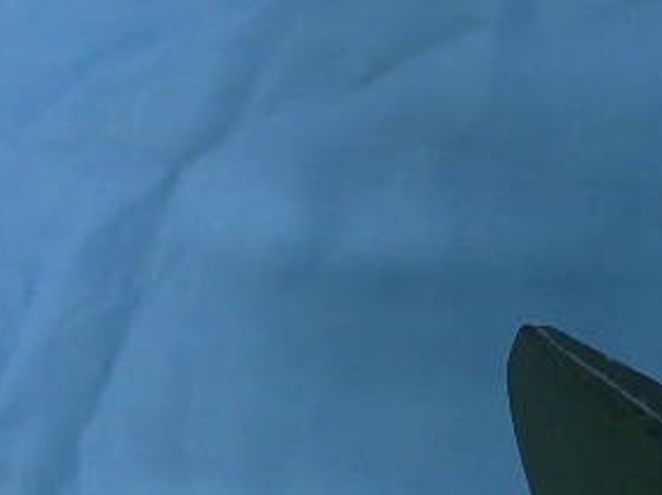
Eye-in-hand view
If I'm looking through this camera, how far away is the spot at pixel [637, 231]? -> Around 278 millimetres
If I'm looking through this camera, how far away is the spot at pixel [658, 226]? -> Around 278 millimetres
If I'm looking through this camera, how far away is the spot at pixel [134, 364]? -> Around 286 millimetres
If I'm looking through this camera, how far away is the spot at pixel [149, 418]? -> Around 289 millimetres
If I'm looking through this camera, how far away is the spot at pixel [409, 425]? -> Around 290 millimetres
